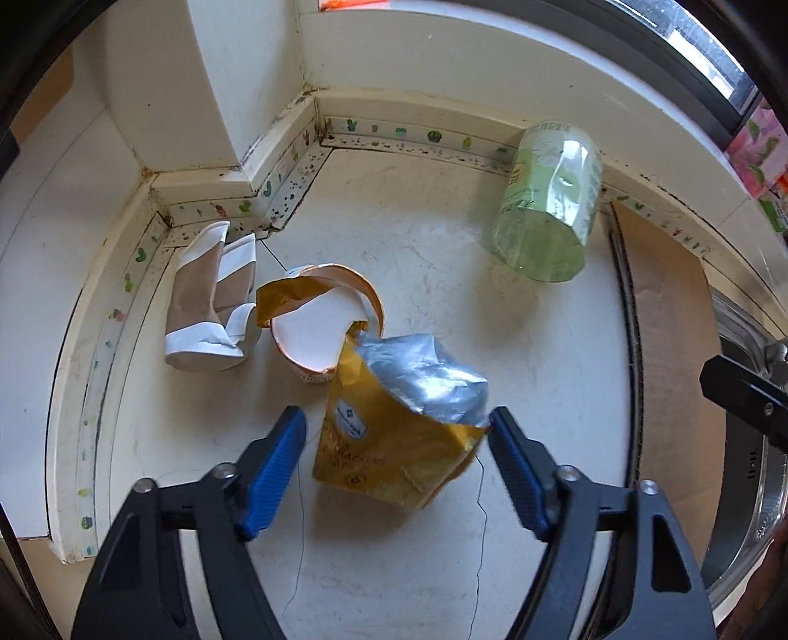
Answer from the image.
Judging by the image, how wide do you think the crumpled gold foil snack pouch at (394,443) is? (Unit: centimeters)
My estimate is 5.0 centimeters.
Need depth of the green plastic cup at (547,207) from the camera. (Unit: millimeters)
123 millimeters from the camera.
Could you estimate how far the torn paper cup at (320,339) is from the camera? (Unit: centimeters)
It's about 12.7 centimeters away.
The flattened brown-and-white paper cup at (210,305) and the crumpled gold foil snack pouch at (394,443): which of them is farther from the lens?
That's the flattened brown-and-white paper cup.
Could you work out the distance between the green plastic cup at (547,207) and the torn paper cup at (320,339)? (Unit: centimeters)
About 12.2 centimeters.
